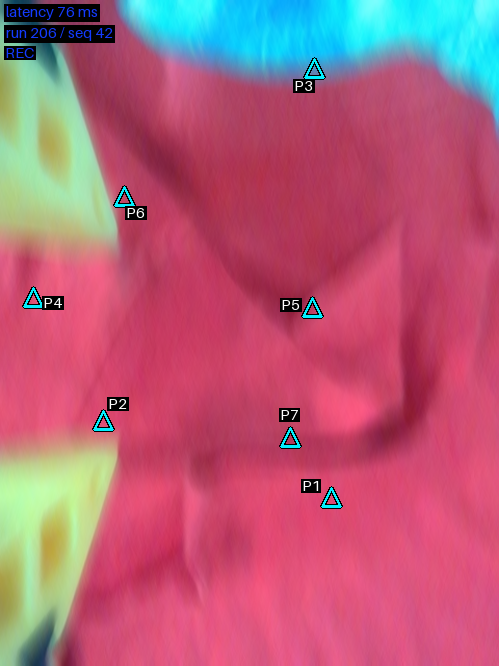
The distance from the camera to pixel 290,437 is 17.6 cm.
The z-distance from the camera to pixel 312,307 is 16.7 cm.
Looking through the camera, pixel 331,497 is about 18.1 cm away.
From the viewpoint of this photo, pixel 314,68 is 15.4 cm away.
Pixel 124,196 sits 16.0 cm from the camera.
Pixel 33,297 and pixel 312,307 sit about 11.5 cm from each other.
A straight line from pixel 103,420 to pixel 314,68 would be 16.5 cm long.
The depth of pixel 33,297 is 16.6 cm.
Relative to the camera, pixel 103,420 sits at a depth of 17.5 cm.
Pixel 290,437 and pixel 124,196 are 12.1 cm apart.
